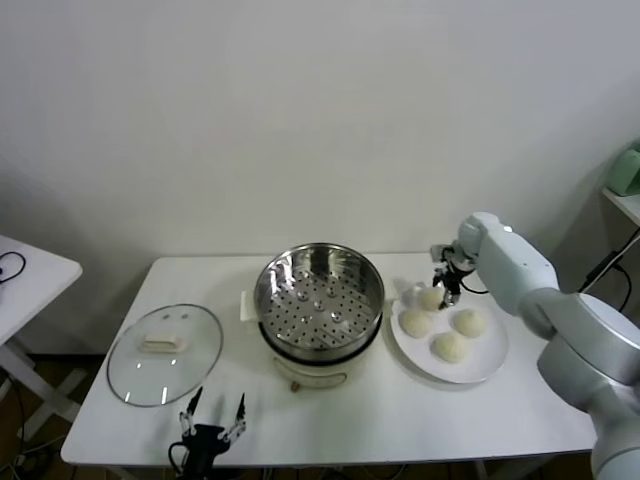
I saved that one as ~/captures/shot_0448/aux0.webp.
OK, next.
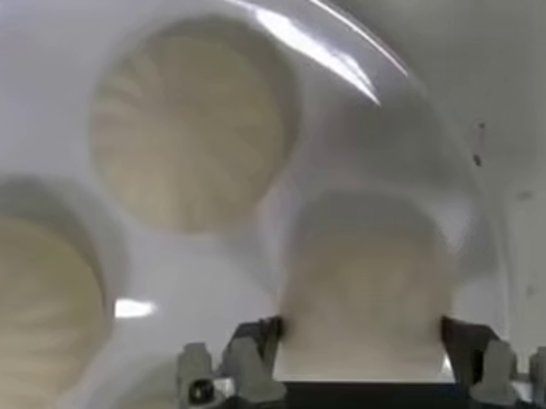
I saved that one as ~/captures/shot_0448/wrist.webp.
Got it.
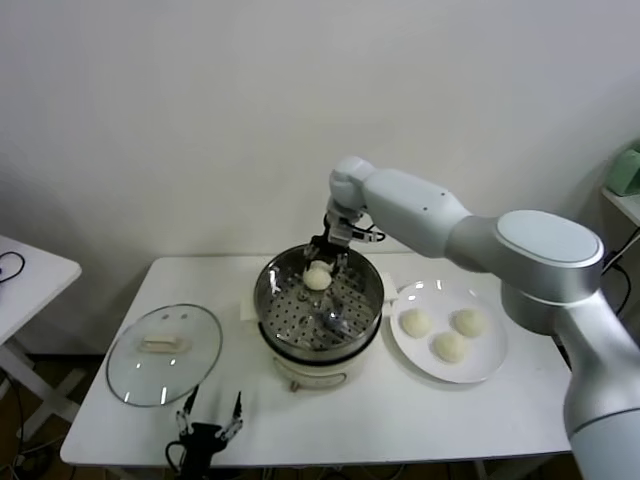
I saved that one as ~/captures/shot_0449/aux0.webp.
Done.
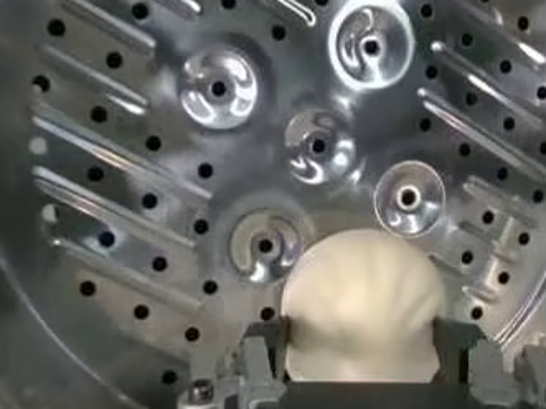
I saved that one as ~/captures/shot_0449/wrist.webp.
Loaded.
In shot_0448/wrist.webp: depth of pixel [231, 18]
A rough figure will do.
23 centimetres
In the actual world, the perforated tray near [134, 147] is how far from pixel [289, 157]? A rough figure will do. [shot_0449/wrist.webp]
7 centimetres
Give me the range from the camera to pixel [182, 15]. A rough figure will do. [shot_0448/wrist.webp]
22 centimetres
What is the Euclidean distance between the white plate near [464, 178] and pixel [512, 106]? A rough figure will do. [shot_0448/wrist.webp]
5 centimetres
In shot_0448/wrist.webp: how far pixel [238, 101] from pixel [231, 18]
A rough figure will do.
3 centimetres
